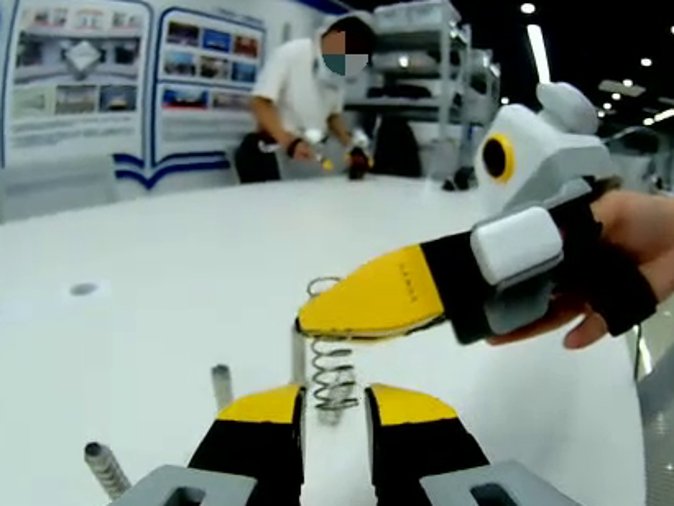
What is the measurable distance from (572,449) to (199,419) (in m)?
0.269

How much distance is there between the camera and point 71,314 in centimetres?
31.1

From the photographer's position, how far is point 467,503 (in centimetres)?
5.2

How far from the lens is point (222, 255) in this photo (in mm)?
541

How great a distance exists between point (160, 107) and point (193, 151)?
42.2 cm

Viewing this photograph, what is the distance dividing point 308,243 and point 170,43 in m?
2.105

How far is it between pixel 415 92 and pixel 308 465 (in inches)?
97.80

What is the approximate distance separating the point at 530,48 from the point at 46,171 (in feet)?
18.374

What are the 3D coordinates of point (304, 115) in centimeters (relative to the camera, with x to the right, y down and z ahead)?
(-14.2, -61.1, 146.6)

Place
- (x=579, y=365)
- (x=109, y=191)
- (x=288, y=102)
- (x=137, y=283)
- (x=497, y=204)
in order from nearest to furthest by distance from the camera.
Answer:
1. (x=497, y=204)
2. (x=579, y=365)
3. (x=137, y=283)
4. (x=109, y=191)
5. (x=288, y=102)

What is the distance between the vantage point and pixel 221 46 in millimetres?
2154

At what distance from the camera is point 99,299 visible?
0.354 m

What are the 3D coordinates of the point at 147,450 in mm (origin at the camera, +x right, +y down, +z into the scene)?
(-122, 133, 177)

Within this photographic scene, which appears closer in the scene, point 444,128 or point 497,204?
point 497,204

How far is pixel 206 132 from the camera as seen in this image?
231.3 centimetres

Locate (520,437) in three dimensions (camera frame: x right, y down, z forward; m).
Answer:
(0.132, 0.137, 0.202)

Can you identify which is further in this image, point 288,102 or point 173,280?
point 288,102

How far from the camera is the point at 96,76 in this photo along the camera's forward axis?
1505 mm

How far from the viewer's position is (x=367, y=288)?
4.56 inches

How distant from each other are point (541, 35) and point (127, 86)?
490.0 centimetres

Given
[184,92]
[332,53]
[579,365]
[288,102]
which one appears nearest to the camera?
[579,365]

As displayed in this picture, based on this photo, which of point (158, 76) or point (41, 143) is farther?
point (158, 76)

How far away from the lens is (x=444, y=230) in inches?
29.89
